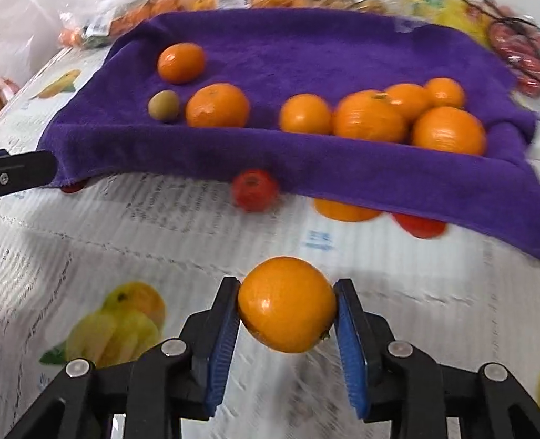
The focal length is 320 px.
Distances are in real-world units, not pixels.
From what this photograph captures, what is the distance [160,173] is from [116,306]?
9.2 centimetres

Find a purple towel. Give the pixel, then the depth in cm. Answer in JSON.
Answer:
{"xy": [313, 42], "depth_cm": 29.0}

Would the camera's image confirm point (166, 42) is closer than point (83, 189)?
No

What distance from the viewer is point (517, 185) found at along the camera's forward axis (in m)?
0.136

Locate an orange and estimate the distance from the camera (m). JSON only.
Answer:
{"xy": [347, 210], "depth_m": 0.179}

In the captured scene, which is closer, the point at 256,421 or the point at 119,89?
the point at 256,421

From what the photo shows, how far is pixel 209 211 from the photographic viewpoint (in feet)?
0.615

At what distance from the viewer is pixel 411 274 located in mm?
153

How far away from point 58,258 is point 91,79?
0.518 ft

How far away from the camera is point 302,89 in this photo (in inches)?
9.55

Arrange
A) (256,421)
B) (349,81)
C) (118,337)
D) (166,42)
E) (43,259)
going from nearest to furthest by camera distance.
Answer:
1. (256,421)
2. (118,337)
3. (43,259)
4. (349,81)
5. (166,42)

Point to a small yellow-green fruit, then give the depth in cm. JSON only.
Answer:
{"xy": [164, 105], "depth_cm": 22.1}

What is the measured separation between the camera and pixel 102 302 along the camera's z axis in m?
0.158

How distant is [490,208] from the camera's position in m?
0.149

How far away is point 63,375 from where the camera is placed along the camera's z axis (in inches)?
2.50

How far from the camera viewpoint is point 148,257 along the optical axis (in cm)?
17.2

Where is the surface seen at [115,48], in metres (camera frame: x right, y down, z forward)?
(-0.158, -0.169, 0.266)

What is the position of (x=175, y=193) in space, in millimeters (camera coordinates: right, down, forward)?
(-59, -16, 198)

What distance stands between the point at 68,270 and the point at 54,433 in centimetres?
14.3

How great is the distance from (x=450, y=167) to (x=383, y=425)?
12.8 centimetres
